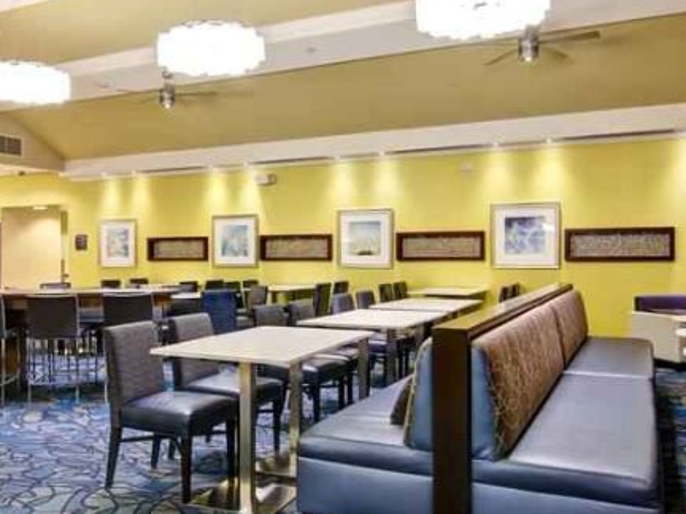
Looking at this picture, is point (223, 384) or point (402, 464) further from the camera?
point (223, 384)

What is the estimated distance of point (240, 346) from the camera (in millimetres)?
3694

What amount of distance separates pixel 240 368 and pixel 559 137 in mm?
7013

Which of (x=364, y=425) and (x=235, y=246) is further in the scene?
(x=235, y=246)

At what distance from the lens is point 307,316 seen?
5.89m

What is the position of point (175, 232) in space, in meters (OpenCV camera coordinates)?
(-2.86, -0.42, 12.14)

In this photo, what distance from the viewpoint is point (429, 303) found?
6733 millimetres

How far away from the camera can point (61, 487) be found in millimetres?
3820

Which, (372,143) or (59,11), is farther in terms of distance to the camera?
(372,143)

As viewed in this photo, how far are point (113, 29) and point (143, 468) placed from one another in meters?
5.35

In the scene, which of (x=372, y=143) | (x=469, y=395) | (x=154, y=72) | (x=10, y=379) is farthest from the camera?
(x=372, y=143)

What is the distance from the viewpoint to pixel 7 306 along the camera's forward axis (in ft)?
20.5

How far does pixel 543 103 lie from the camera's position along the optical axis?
918 cm

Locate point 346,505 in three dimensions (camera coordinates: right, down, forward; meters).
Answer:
(0.01, 1.07, 3.10)

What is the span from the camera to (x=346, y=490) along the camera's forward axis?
10.2ft

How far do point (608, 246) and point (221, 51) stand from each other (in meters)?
6.35

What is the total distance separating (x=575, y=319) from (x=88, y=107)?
7.66 m

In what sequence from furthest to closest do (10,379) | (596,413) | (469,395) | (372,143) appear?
(372,143)
(10,379)
(596,413)
(469,395)

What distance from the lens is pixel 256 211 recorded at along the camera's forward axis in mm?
11546

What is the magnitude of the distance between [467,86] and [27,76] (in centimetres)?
521

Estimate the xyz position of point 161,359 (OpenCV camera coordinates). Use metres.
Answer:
(-1.02, 0.58, 3.97)

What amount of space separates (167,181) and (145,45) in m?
4.23

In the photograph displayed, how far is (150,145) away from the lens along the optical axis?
37.9ft
